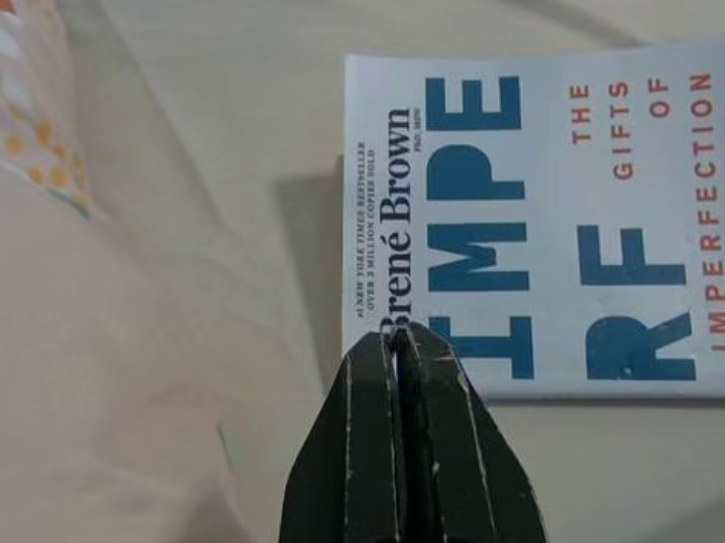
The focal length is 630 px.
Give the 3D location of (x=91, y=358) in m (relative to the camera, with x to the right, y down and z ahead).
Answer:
(-0.076, 0.024, 0.171)

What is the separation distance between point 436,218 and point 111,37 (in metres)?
0.296

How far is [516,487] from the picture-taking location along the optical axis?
0.072 m

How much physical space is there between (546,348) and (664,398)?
4.8 centimetres

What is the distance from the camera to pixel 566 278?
0.242 meters

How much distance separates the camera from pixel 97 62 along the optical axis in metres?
0.399

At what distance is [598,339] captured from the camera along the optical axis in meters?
0.237

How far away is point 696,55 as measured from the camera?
0.870 ft

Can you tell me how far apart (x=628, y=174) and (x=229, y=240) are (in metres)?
0.172

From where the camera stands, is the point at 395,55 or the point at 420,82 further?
the point at 395,55

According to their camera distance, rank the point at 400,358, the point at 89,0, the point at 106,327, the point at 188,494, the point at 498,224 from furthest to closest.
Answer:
the point at 89,0 > the point at 498,224 > the point at 106,327 > the point at 188,494 > the point at 400,358

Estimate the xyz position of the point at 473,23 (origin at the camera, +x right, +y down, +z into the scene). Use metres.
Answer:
(0.072, -0.160, 0.406)

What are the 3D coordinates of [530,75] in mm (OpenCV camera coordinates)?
(71, -83, 267)

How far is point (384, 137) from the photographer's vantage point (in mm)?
262

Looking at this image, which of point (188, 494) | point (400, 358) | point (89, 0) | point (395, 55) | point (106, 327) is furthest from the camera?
point (89, 0)

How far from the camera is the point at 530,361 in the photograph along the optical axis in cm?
23.6

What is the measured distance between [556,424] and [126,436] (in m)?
0.154

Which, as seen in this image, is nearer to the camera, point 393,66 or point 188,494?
point 188,494

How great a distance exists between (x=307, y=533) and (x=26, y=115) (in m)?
0.240

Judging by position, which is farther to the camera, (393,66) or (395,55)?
(395,55)

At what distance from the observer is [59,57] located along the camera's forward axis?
1.077 feet

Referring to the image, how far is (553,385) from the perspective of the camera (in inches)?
9.16

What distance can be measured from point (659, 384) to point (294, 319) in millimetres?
143
